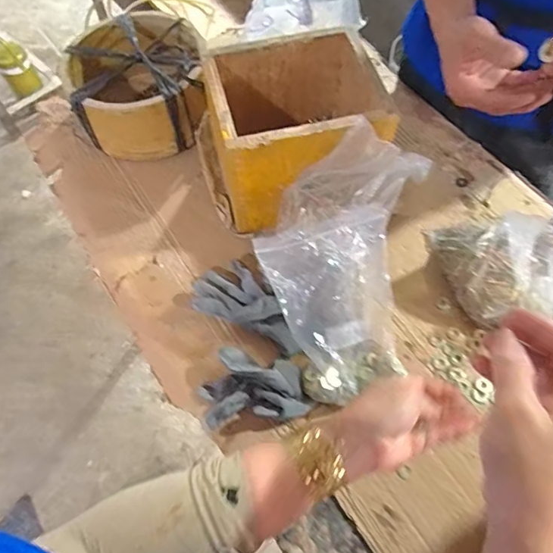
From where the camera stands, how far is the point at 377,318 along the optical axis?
56.9 centimetres

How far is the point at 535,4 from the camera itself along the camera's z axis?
593mm

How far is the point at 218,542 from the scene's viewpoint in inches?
12.49

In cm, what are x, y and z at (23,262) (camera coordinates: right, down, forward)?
(-90.1, -5.0, 165.3)

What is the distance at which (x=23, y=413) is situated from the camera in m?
1.396

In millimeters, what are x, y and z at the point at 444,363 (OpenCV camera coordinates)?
(213, 111, 592)

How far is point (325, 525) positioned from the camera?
0.506 m

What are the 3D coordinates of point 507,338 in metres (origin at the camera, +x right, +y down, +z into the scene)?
(0.144, 0.038, 0.291)

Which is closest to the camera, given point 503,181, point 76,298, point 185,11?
point 503,181

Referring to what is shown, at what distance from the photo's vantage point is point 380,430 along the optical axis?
14.51 inches

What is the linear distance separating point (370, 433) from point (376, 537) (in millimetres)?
206

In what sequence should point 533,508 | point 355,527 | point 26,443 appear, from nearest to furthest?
point 533,508, point 355,527, point 26,443

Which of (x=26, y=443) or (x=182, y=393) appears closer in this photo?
(x=182, y=393)

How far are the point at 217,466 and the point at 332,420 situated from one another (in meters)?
0.098

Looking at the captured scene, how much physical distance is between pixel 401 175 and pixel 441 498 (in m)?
0.385

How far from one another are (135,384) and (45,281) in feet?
1.739

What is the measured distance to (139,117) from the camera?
68.4cm

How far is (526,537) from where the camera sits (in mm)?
242

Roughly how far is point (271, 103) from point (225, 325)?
1.129 feet

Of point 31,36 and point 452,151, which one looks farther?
point 31,36

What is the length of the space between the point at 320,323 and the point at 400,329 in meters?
0.120

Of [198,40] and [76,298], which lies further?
[76,298]

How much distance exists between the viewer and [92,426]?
1372mm
